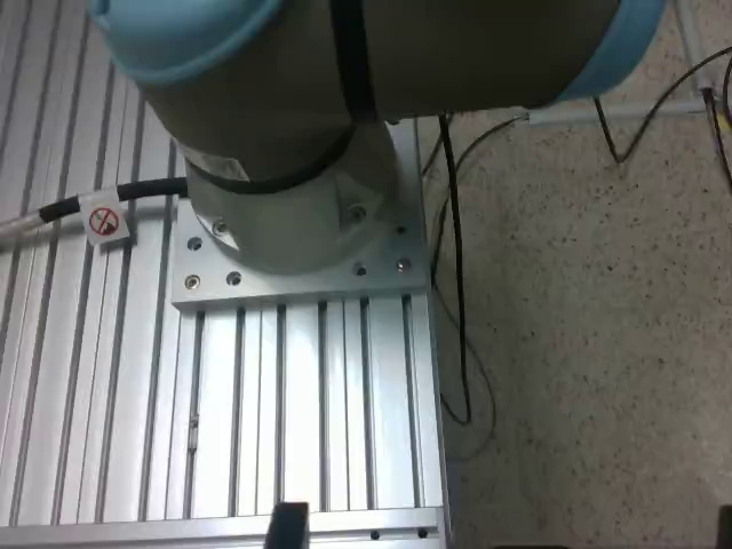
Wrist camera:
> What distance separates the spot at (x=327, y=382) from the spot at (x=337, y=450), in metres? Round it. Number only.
0.05
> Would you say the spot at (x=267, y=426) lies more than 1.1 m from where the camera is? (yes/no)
no
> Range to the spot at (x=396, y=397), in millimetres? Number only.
469
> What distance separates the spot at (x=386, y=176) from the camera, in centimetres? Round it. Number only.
47
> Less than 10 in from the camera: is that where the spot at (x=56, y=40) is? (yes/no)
no
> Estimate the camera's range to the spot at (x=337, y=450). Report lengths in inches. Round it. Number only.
18
